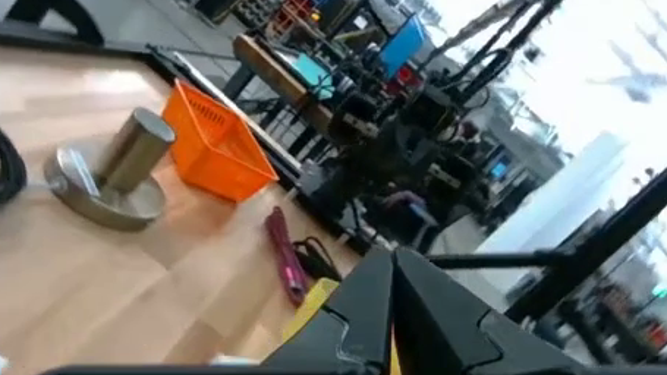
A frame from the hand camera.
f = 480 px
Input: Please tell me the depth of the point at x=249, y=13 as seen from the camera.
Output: 16.1 feet
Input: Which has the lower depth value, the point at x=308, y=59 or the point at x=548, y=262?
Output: the point at x=548, y=262
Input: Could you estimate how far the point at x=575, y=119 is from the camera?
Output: 14.1 feet
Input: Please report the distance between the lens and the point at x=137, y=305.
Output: 1.1 feet
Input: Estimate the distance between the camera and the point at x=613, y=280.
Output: 13.7 feet
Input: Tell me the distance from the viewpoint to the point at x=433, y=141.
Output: 2.0 feet
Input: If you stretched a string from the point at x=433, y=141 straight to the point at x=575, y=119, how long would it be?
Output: 14.1 feet
